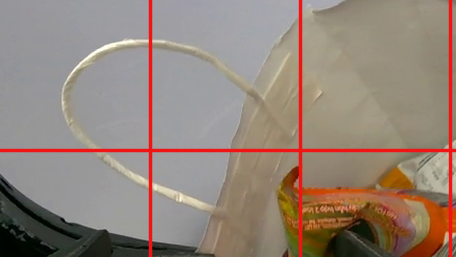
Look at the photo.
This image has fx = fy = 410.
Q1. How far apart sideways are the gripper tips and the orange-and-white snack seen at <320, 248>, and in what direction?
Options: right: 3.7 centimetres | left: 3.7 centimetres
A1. right: 3.7 centimetres

